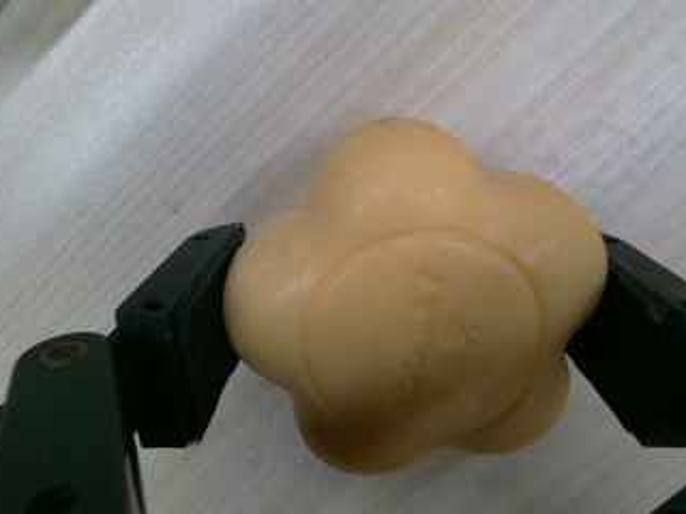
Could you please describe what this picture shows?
A yellowish-orange, flower-shaped object with a round, embossed center is held between two dark gripper fingers above a pale surface with a wood-like grain.
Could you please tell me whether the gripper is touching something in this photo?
Yes, the gripper is touching an object.
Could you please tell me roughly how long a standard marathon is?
A standard marathon is about 42.2 kilometres long.
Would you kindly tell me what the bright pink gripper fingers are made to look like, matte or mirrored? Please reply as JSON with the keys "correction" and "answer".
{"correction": "The gripper fingers are not bright pink; they are black or very dark.", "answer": "They look mostly matte."}
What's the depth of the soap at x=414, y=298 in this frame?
Its depth is about 2.7 inches.
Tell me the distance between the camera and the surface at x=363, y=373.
The camera is 2.8 inches from the surface at x=363, y=373.
